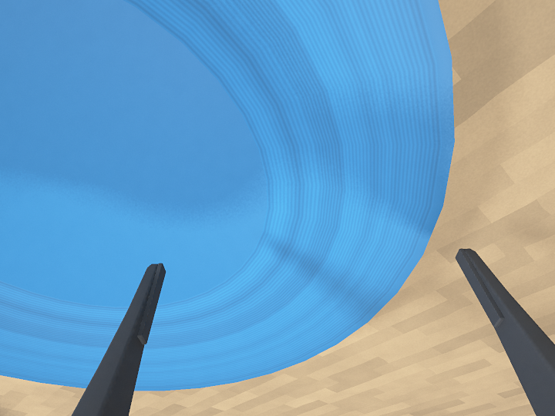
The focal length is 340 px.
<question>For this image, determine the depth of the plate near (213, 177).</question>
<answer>Its depth is about 12.1 cm.</answer>
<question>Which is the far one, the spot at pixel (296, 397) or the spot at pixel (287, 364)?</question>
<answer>The spot at pixel (296, 397) is more distant.</answer>
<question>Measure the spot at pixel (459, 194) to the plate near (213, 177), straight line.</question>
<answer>Looks like 9.4 cm.</answer>
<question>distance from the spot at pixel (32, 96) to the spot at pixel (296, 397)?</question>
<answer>That's roughly 25.7 cm.</answer>
